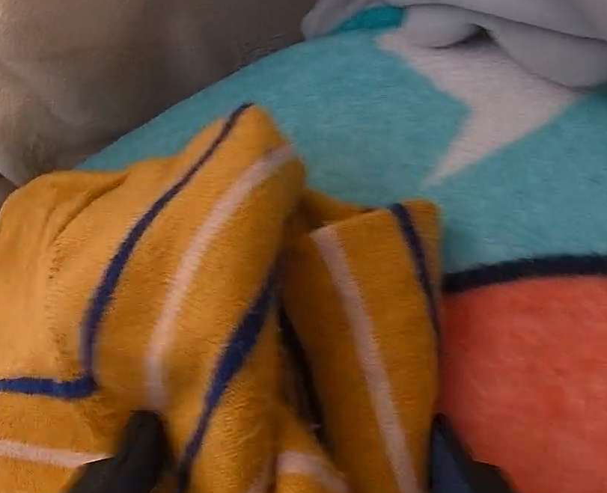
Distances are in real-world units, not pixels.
- Please determine how far apart the spot at pixel (558, 167) and the spot at pixel (36, 363) are.
- 16.0 cm.
- Which is nearer to the camera, would you say: the spot at pixel (515, 427) or the spot at pixel (234, 82)?
- The spot at pixel (515, 427).
- Of the spot at pixel (304, 227) and the spot at pixel (434, 461), which sits deeper in the scene?
- The spot at pixel (304, 227).
- Report the depth value at the spot at pixel (36, 363).
- 10.9 cm.
- what is distance between the spot at pixel (391, 359) and the spot at pixel (434, 461)
- 2.5 cm.
- Estimate the distance between the camera and the spot at pixel (558, 167).
- 12.0 cm.
- What depth does the camera see the spot at pixel (391, 359) at?
- 9.8 cm.
